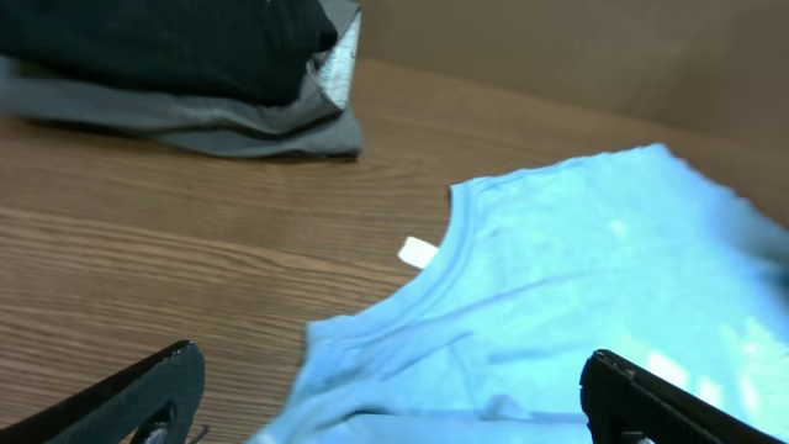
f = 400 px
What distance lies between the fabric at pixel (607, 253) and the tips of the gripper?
About 30.5 cm from the fabric at pixel (607, 253).
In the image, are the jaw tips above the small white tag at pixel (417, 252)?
No.
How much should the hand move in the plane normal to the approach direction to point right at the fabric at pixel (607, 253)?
The in-plane displacement from the gripper axis to the fabric at pixel (607, 253) amounts to 18.1 cm right and 10.1 cm down.
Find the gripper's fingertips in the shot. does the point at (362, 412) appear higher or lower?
In the shot, the point at (362, 412) appears lower than the gripper's fingertips.
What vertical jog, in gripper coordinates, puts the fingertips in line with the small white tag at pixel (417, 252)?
In the gripper frame, the vertical correction needed to align with the small white tag at pixel (417, 252) is 7.7 cm down.
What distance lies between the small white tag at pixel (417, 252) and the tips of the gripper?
About 20.0 cm from the small white tag at pixel (417, 252).
